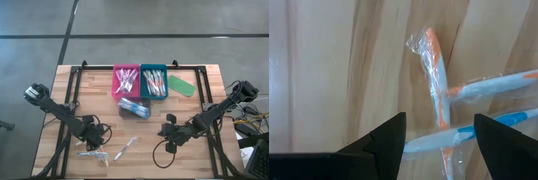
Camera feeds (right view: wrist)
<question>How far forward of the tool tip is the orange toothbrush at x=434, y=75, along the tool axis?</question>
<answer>1.4 inches</answer>
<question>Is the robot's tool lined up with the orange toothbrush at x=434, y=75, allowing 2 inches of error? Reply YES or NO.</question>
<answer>YES</answer>
